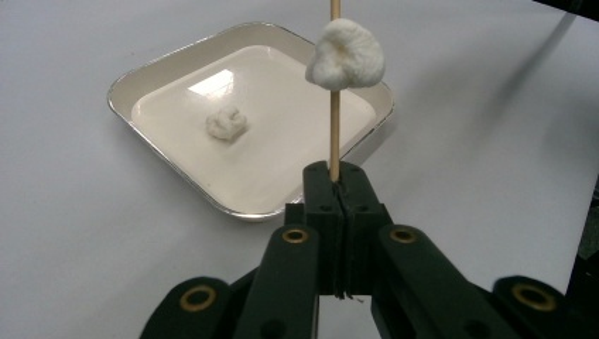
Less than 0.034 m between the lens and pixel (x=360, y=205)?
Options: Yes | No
No
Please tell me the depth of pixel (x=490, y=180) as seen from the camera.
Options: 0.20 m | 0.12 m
0.20 m
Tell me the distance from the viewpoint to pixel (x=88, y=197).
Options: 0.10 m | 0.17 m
0.17 m
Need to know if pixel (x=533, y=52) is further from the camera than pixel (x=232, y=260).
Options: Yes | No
Yes
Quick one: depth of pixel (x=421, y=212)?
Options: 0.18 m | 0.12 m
0.18 m
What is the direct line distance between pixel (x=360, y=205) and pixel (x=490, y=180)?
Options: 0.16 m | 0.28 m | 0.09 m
0.16 m
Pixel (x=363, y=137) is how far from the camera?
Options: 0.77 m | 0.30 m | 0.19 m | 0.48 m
0.19 m
